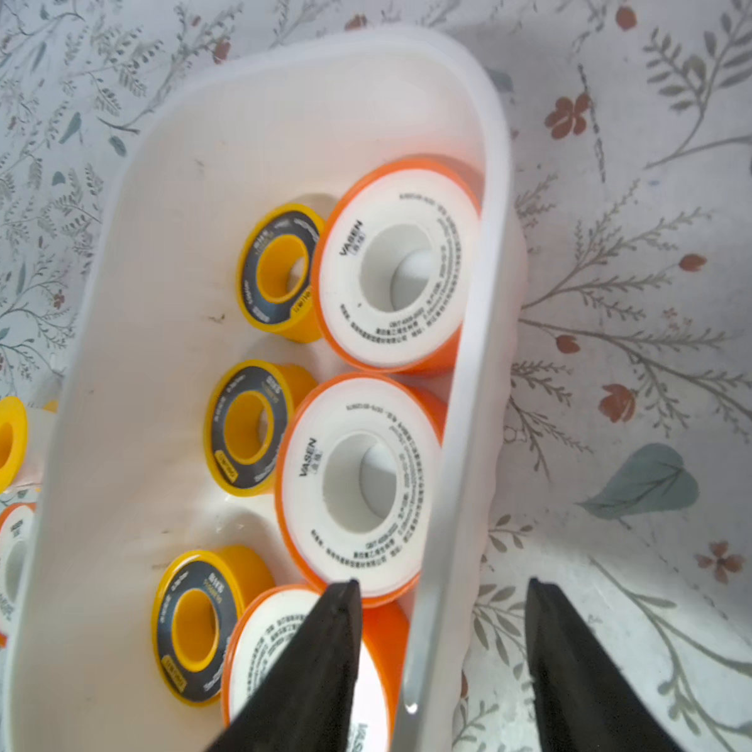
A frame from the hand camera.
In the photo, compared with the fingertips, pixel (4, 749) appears lower.
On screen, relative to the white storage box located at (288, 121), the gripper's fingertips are lower.
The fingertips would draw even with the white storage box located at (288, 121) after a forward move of 0.125 metres.
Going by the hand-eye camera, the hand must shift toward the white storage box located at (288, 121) up.
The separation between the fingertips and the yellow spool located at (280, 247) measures 0.156 metres.
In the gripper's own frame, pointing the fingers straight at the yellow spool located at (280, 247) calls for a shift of 0.073 metres left and 0.049 metres up.
